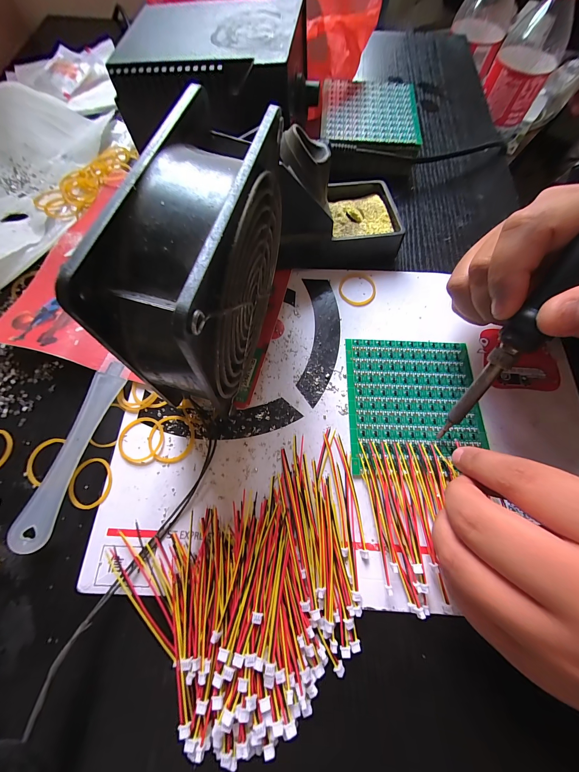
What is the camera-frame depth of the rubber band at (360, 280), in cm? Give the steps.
Edges: (338, 289), (376, 289)
True size parallel to the image plane ≈ 3.2 cm
Size in pixels = 376 - 338 = 38 px
Focal length ≈ 270 px
Distance = focal length × true size / size in pixels = 270 × 3.2 / 38 = 22.7 cm
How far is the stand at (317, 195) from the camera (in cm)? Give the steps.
Edges: (298, 124), (298, 268)
True size parallel to the image plane ≈ 11.3 cm
Size in pixels = 268 - 124 = 144 px
Distance = focal length × true size / size in pixels = 270 × 11.3 / 144 = 21.2 cm
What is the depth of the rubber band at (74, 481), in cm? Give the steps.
Edges: (89, 458), (89, 510)
True size parallel to the image plane ≈ 3.4 cm
Size in pixels = 510 - 458 = 52 px
Distance = focal length × true size / size in pixels = 270 × 3.4 / 52 = 17.7 cm
